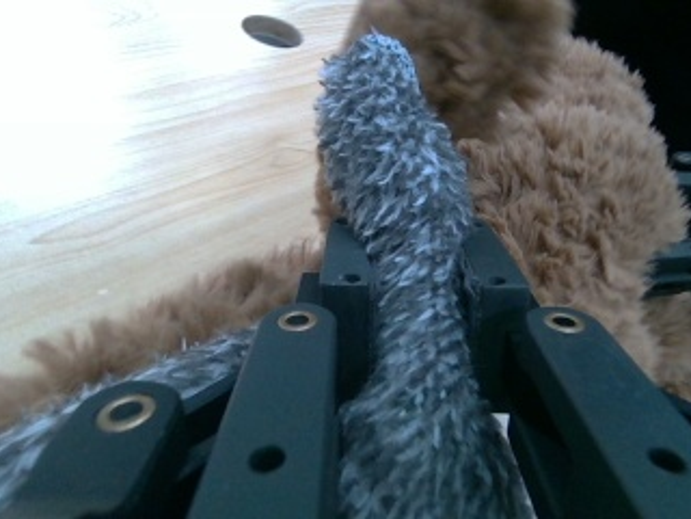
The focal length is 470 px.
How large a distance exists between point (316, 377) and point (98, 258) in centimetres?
17.9

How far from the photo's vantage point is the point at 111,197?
233 mm

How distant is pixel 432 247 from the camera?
0.09 meters

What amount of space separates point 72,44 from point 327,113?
0.27 metres

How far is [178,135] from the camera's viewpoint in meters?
0.28

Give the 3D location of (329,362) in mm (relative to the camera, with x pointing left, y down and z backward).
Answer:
(2, 15, -67)

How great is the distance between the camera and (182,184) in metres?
0.25

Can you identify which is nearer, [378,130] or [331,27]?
[378,130]

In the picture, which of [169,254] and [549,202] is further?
[169,254]

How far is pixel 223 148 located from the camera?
0.917 feet

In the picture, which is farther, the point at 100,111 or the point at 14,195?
the point at 100,111

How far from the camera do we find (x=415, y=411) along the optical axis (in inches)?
2.90

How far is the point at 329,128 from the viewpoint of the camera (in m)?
0.11

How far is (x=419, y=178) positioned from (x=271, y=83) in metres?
0.27

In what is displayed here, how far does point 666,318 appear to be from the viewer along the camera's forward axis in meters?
0.20

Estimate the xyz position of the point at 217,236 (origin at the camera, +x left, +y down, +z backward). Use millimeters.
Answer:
(63, -11, -236)

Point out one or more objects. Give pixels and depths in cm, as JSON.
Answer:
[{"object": "grey fuzzy scarf", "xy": [394, 195], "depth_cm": 9.7}]

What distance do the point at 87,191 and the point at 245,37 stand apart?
0.650 ft
